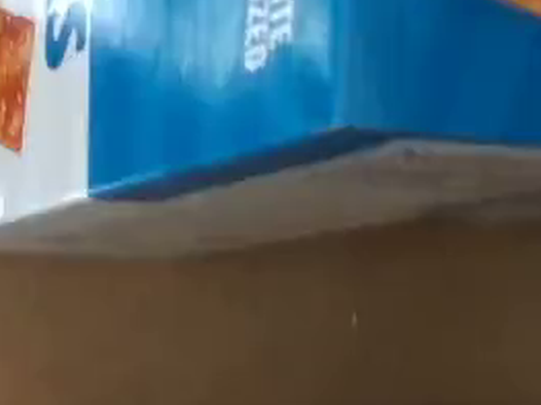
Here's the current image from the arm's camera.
- How far does the camera sit from pixel 408,79, in inches? Number only.
= 5.6
- How far is pixel 361,315 from me, looking through this camera, in inches? Number only.
= 15.3
- Find the depth of pixel 379,120. [inches] Number only.
= 5.5
- what depth is pixel 95,360 at
[inches] Number only.
= 13.5
- In this image, is pixel 521,68 over 7.7 inches away from the camera?
= no
- Check whether pixel 231,169 lies at a greater depth than pixel 60,19.
= no
- Not the pixel distance, the real one: how far is pixel 361,315 from pixel 231,169, in inches? Number only.
= 8.9
